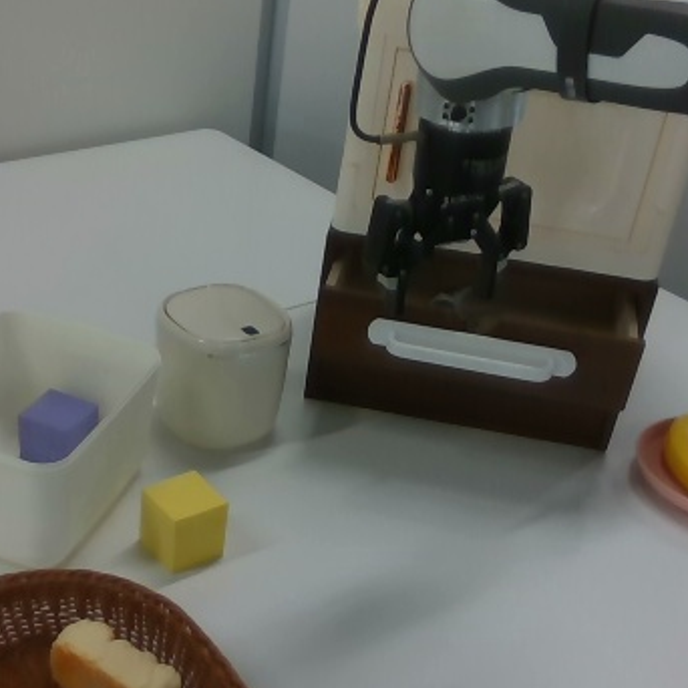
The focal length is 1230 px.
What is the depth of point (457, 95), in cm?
82.4
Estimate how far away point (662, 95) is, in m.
0.71
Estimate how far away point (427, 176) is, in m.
0.98
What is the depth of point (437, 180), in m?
0.98
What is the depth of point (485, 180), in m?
0.97
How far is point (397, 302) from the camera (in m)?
1.04
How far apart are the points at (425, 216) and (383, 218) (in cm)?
3.6
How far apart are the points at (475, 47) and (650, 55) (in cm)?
12.1
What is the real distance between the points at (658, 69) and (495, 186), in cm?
28.5
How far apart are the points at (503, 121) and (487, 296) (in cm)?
18.0
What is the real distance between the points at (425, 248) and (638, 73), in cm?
31.6
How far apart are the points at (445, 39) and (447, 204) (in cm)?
22.4
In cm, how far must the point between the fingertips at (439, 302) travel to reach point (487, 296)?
4.4
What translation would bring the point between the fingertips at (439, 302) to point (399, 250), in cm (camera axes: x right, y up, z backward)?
-4.0, 4.0, 3.9
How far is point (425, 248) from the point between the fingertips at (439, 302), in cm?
7.4
